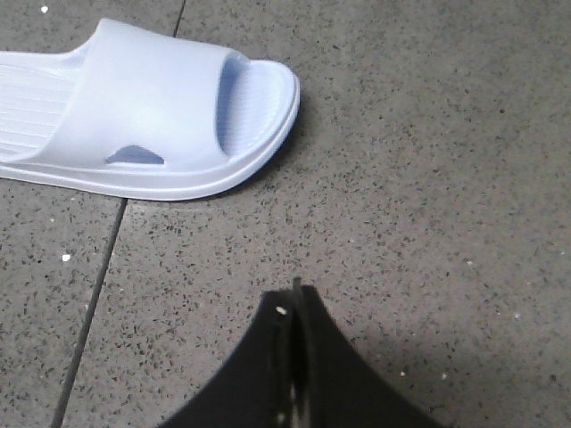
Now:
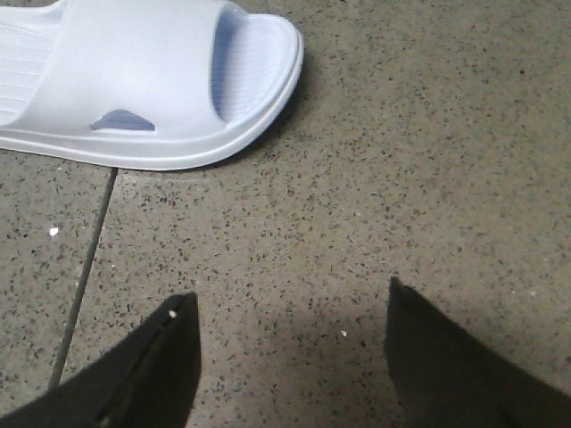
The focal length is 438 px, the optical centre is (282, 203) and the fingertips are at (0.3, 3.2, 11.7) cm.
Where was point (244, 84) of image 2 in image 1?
[247, 122]
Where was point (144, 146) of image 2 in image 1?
[153, 178]
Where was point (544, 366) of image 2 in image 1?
[529, 383]
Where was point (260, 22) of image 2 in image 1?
[261, 67]
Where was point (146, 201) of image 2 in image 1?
[154, 229]
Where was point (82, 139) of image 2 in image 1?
[96, 172]
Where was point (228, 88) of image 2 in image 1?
[232, 126]
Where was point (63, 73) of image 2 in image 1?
[83, 112]
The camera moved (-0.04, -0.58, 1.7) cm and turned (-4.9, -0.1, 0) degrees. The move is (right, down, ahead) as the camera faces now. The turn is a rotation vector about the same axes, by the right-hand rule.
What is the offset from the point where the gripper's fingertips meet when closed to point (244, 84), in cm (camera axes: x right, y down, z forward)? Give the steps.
Same point in image 1: (247, 122)
Lens distortion: small
With the camera's turn undone = (247, 122) rotated by (4.9, 0.1, 0) degrees = (247, 83)
Shift in x = 247 - 244 = 3 px, too small to triangulate
Estimated depth ≈ 24.4 cm
Right of the camera = (x - centre x) · depth / focal length = (244 - 282) · 24.4 / 438 = -2.1 cm
Down from the camera = (y - centre y) · depth / focal length = (84 - 203) · 24.4 / 438 = -6.6 cm
From the fingertips = (right, down, depth) - fingertips = (-2.1, -6.6, 24.4) - (0.3, 3.2, 11.7) = (-2.4, -9.8, 12.7) cm
Would the fingertips close on that exact spot? no
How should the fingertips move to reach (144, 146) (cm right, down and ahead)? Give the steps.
Same point in image 1: (153, 178)
Lens distortion: small
With the camera's turn undone = (153, 178) rotated by (4.9, 0.1, 0) degrees = (153, 140)
Shift in x = 153 - 144 = 9 px, too small to triangulate
Estimated depth ≈ 23.1 cm
Right of the camera = (x - centre x) · depth / focal length = (144 - 282) · 23.1 / 438 = -7.3 cm
Down from the camera = (y - centre y) · depth / focal length = (146 - 203) · 23.1 / 438 = -3.0 cm
From the fingertips = (right, down, depth) - fingertips = (-7.3, -3.0, 23.1) - (0.3, 3.2, 11.7) = (-7.6, -6.2, 11.4) cm
Would the fingertips close on that exact spot? no
